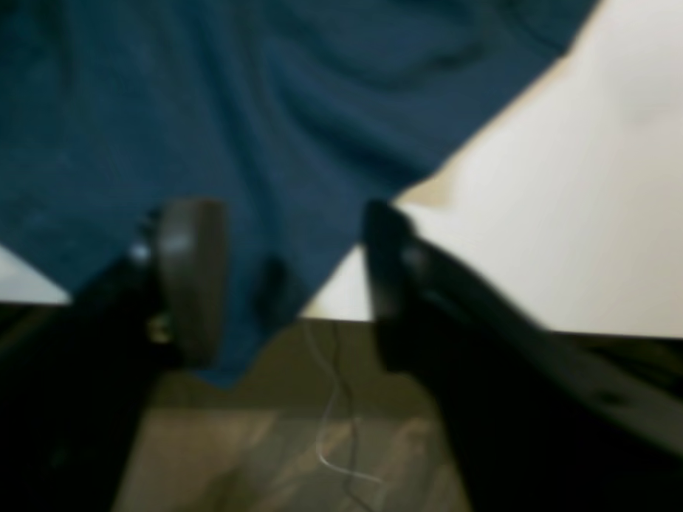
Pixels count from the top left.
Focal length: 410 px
The z-distance from the camera to the surface at (x=98, y=124) is 11 centimeters.
Relative to the camera, the surface at (x=359, y=397) sits at a depth of 105 centimeters.
In the comparison between the surface at (x=603, y=119) and the surface at (x=243, y=60), the closer to the camera is the surface at (x=243, y=60).
The camera's distance to the surface at (x=356, y=199) comes out to 15 centimeters.
The surface at (x=269, y=175) sits 13 centimeters from the camera.
The surface at (x=282, y=91) appears at a camera distance of 13 centimeters.
The straight-line distance between the surface at (x=98, y=124) and the surface at (x=282, y=91) is 6 centimeters.
